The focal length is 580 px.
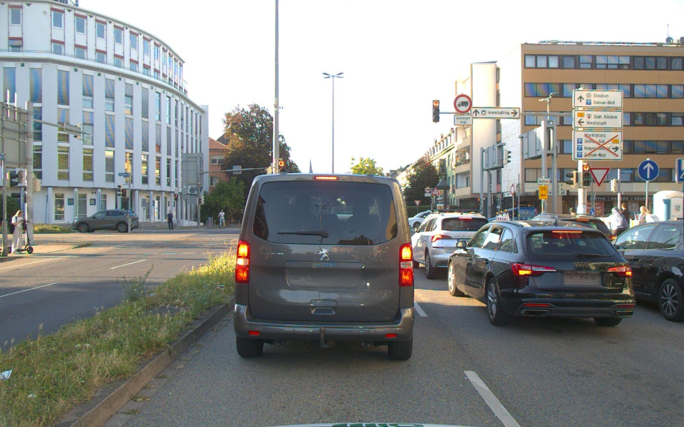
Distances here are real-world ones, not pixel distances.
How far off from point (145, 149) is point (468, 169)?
1467 inches

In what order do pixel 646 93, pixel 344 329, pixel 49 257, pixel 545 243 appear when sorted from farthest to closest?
pixel 646 93 > pixel 49 257 > pixel 545 243 > pixel 344 329

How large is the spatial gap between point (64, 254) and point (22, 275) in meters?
7.50

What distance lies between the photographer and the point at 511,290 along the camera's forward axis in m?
7.51

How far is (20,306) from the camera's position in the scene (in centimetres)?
951

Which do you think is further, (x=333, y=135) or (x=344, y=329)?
(x=333, y=135)

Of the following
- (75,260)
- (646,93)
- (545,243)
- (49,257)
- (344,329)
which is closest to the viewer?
(344,329)

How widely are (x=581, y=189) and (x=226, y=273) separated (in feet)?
184

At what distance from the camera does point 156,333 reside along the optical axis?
19.2 ft

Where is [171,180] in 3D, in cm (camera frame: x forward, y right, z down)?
(7063, -2163, -343)

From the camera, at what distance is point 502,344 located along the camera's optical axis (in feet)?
23.1

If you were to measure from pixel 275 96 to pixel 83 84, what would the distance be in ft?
149

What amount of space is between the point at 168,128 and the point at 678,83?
2264 inches

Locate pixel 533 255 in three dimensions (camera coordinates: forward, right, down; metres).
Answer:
(7.41, 2.39, 0.56)

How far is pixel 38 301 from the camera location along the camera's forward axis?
32.9ft

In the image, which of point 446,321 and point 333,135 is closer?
point 446,321

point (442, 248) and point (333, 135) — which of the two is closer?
point (442, 248)

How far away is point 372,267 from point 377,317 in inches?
18.2

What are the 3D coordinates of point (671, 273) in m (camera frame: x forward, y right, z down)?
(8.85, 4.99, 0.92)

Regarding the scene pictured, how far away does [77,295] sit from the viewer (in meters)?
10.6

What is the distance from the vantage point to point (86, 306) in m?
9.39

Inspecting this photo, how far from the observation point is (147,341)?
5.70m

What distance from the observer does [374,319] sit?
220 inches
